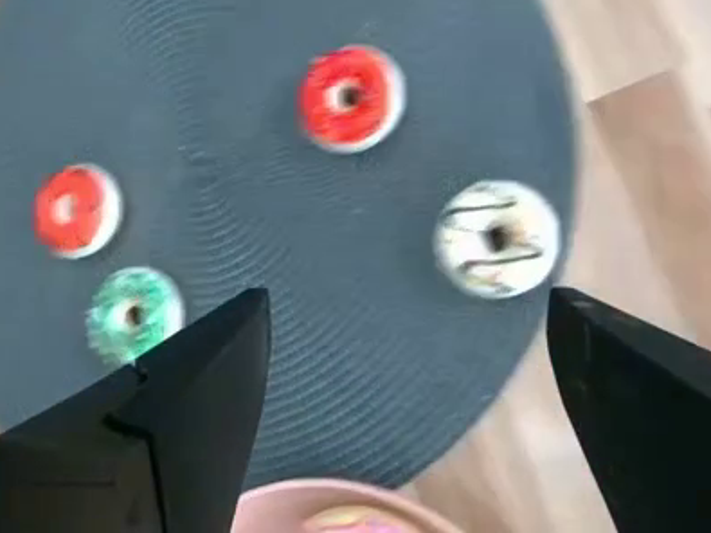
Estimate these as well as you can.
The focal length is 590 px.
how wide would u say the cream sprinkled donut @ (497, 229) is
Report lengths in centimetres.
=> Probably around 5.0 cm.
Is the grey plate @ (148, 45) or the cream sprinkled donut @ (497, 229) the nearer one?
=> The cream sprinkled donut, it seems.
